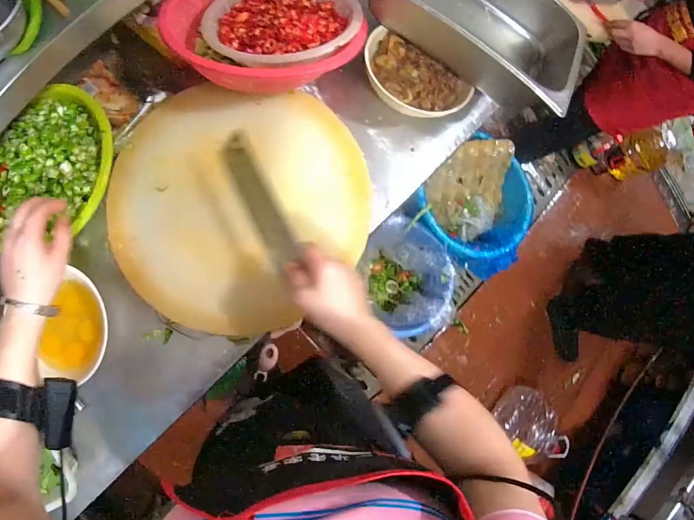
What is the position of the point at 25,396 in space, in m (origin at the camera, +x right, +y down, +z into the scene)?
(-0.294, 0.120, 0.275)

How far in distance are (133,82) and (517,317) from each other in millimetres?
1472

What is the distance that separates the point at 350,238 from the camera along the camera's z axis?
0.54 metres

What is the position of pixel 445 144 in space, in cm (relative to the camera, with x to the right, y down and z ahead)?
(16.0, -18.8, 63.1)

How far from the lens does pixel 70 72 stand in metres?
0.50

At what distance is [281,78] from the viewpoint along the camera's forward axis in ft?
1.60

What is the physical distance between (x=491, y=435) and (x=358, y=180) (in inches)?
14.31

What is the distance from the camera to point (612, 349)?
1.45 metres

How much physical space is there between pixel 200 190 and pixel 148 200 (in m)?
0.08

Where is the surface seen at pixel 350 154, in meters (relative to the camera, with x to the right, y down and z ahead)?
(0.007, -0.145, 0.554)

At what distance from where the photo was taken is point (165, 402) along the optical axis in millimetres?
514

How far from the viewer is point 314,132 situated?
54.4cm

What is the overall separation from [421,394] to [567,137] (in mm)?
1569

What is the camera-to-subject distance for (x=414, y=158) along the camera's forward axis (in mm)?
615

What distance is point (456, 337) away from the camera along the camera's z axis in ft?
4.65

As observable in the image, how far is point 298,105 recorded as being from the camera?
553mm
